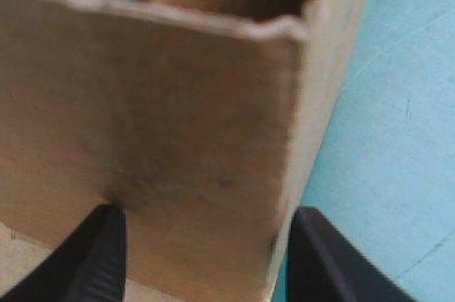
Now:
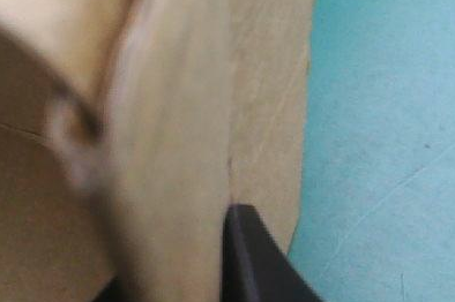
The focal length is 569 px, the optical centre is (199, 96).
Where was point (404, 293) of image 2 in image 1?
[408, 114]
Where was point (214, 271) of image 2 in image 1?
moved
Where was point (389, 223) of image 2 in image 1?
[405, 57]
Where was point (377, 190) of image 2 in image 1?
[398, 30]
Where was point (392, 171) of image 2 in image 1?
[414, 15]
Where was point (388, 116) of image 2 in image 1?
out of view
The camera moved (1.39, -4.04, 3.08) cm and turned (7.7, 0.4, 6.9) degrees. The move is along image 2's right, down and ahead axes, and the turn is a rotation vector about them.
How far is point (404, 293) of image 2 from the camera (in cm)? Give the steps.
Match in image 1: (408, 114)
Lens distortion: small
With the camera's turn undone = (408, 114) rotated by (-7.7, -0.4, -6.9) degrees = (411, 166)
Parallax in y = 166 - 293 = -127 px
Pixels from centre = 166 - 96 = 70 px
Depth = (focal length * move down - pixels from centre * move ahead) / parallax = (569 * (-4.04) - 70 * 3.08) / (-127) = (-2298.76 - 215.6) / (-127) = -2514.36 / (-127) = 19.8 cm
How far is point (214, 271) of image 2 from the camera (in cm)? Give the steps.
Match in image 1: it moved, so can't triangulate
Estimated depth: about 9.6 cm
